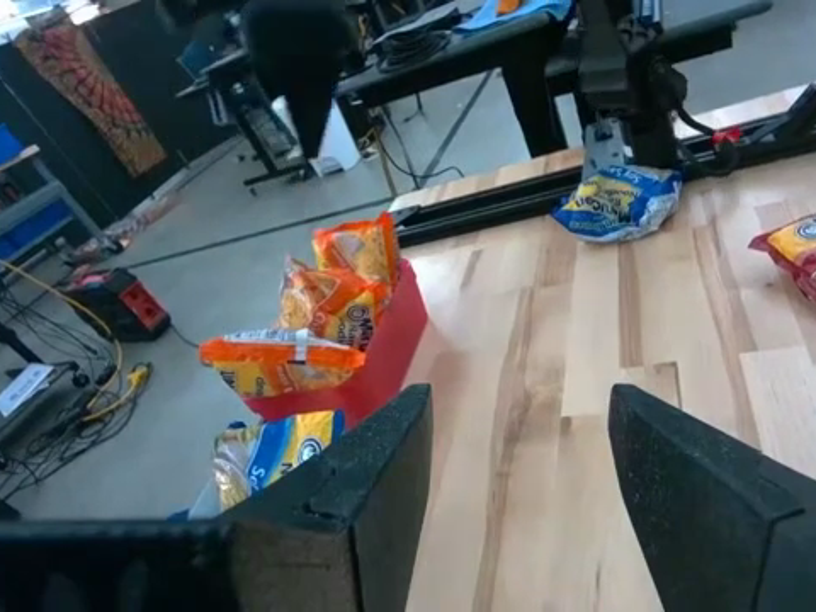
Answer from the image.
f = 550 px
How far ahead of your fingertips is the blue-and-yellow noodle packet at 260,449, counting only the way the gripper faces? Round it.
22 centimetres
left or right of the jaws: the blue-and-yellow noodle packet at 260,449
Left
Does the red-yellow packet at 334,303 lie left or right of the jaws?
Left
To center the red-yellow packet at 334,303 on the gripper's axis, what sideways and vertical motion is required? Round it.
Left by 14 centimetres and down by 11 centimetres
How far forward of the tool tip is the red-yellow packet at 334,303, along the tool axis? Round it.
38 centimetres
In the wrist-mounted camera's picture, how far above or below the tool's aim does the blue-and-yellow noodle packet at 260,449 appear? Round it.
Down by 16 centimetres
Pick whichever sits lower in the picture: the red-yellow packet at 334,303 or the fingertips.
The fingertips
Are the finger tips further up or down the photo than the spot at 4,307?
Down
